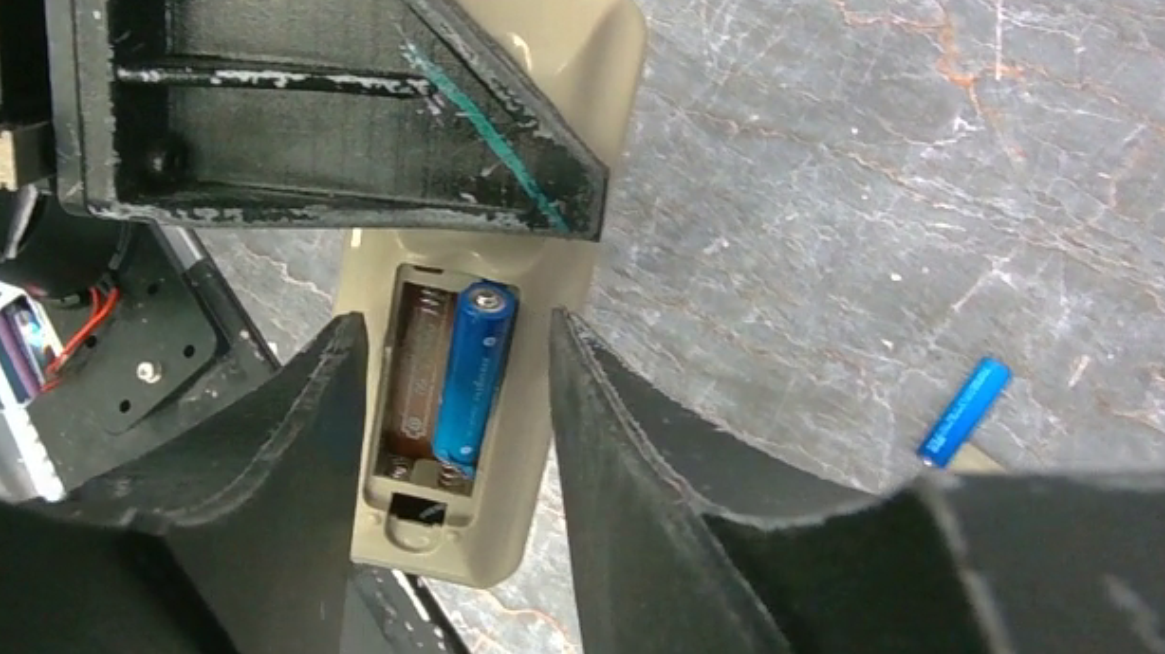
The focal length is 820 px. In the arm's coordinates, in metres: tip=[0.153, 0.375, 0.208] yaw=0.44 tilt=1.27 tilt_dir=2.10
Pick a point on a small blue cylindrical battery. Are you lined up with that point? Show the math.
Small blue cylindrical battery: at (991, 376)
Going straight down, the gripper lands at: (458, 331)
Error right in the picture ≈ 0.139 m
Error up in the picture ≈ 0.018 m, after correcting for the viewing angle (in raw pixels, the point is below the landing spot)
Picture right, in the arm's axes = (cos(yaw), sin(yaw)) = (cos(0.44), sin(0.44)) = (0.905, 0.426)
Picture up, in the arm's axes = (-sin(yaw), cos(yaw)) = (-0.426, 0.905)
Move = error right × picture right + error up × picture up = 0.139 × (0.905, 0.426) + 0.018 × (-0.426, 0.905) = (0.118, 0.076) m
Target = tip + move = (0.153, 0.375) + (0.118, 0.076) = (0.271, 0.451) m
Distance to move = √(0.118² + 0.076²) = 0.140 m
Lined up (within 0.02 m)? 0.140 ≥ 0.02, so no
